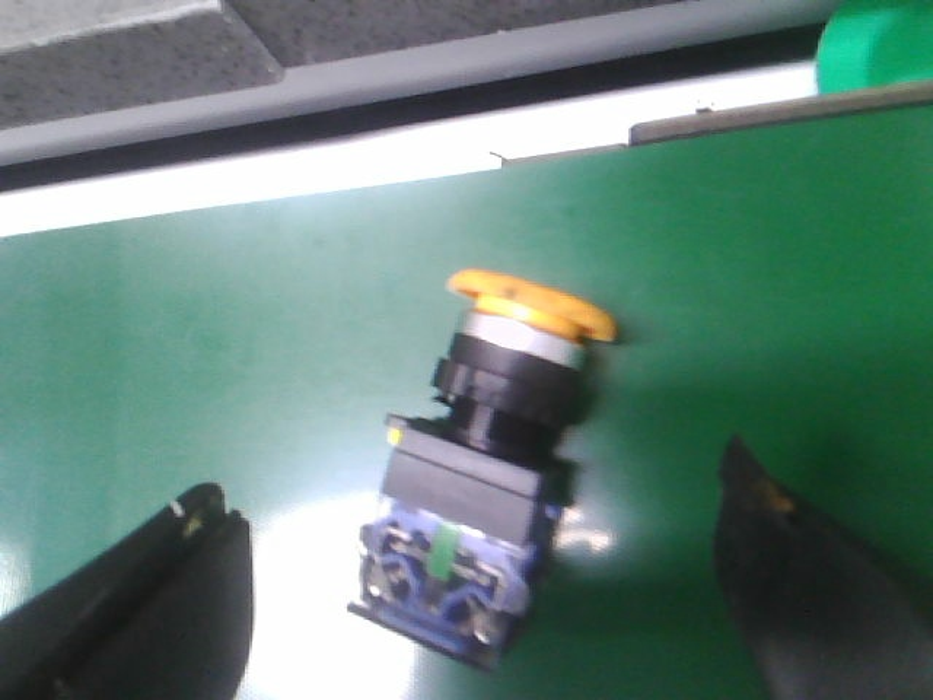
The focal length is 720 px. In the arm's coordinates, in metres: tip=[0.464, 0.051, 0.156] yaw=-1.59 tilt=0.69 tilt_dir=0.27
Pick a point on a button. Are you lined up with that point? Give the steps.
Button: at (489, 467)
Going straight down, the gripper lands at: (503, 532)
Offset right in the image ~ -0.002 m
Offset up in the image ~ 0.012 m
Image right, in the arm's axes = (cos(yaw), sin(yaw)) = (cos(-1.59), sin(-1.59)) = (-0.019, -1.000)
Image up, in the arm's axes = (-sin(yaw), cos(yaw)) = (1.000, -0.019)
Move = offset right * image right + offset up * image up = -0.002 * (-0.019, -1.000) + 0.012 * (1.000, -0.019) = (0.012, 0.002) m
Target = tip + move = (0.464, 0.051) + (0.012, 0.002) = (0.476, 0.053) m
Length of the move = sqrt(0.012**2 + 0.002**2) = 0.012 m
Lined up (within 0.02 m)? 0.012 < 0.02, so yes
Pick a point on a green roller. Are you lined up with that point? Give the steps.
Green roller: at (875, 44)
Going straight down, the gripper lands at: (503, 532)
Offset right in the image ~ 0.100 m
Offset up in the image ~ 0.133 m
Image right, in the arm's axes = (cos(yaw), sin(yaw)) = (cos(-1.59), sin(-1.59)) = (-0.019, -1.000)
Image up, in the arm's axes = (-sin(yaw), cos(yaw)) = (1.000, -0.019)
Move = offset right * image right + offset up * image up = 0.100 * (-0.019, -1.000) + 0.133 * (1.000, -0.019) = (0.131, -0.103) m
Target = tip + move = (0.464, 0.051) + (0.131, -0.103) = (0.595, -0.052) m
Length of the move = sqrt(0.131**2 + (-0.103)**2) = 0.167 m
Lined up (within 0.02 m)? 0.167 >= 0.02, so no
